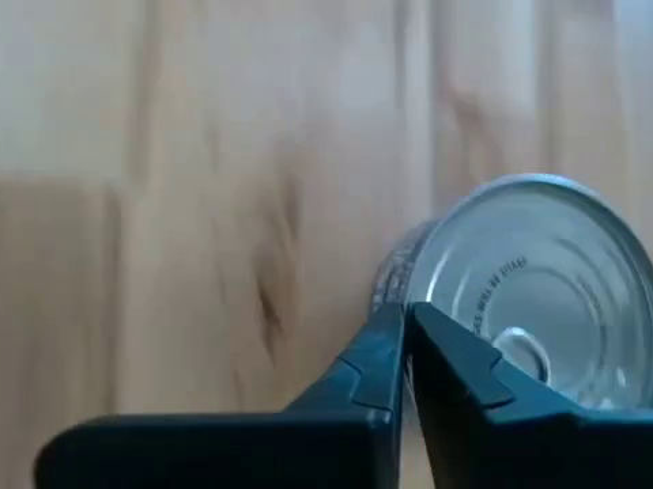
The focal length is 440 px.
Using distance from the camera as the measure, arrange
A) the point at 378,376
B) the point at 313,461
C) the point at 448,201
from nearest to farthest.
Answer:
the point at 313,461 < the point at 378,376 < the point at 448,201

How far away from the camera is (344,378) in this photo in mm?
67

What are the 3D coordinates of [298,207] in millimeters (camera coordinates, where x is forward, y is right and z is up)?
(135, -8, 11)

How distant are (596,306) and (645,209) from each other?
0.064m

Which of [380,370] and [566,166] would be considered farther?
[566,166]

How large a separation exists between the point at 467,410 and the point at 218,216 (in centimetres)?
9.1

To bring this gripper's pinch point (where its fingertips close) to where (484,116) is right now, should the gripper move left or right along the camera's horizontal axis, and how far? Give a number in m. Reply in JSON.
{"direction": "right", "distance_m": 0.035}

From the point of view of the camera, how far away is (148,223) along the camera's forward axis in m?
0.126

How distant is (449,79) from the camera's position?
151mm

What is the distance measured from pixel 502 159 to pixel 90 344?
0.453 ft

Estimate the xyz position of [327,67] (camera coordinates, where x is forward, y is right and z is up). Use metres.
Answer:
(0.142, 0.001, 0.057)

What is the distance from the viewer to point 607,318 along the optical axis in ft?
0.413

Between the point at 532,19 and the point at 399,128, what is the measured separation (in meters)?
0.075

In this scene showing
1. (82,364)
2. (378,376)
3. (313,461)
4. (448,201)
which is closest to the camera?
(313,461)

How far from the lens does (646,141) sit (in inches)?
6.50

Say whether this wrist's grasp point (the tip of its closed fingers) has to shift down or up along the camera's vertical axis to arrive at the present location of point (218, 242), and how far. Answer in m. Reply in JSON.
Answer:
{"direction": "up", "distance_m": 0.019}

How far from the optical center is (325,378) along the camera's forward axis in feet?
0.223

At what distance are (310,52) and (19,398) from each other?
0.124 m

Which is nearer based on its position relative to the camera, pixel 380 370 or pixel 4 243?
pixel 380 370

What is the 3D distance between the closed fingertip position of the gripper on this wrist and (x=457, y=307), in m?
0.018

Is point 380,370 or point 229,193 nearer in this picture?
point 380,370

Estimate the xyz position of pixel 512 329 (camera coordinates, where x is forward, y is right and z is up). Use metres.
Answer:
(0.121, 0.053, -0.024)

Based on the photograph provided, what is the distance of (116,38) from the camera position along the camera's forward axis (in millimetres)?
131

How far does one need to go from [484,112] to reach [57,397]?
0.154m

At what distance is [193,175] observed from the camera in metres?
0.130

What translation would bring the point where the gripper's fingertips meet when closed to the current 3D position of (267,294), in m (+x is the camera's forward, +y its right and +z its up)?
(0.022, -0.038, 0.004)

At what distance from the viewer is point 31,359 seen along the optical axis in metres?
0.117
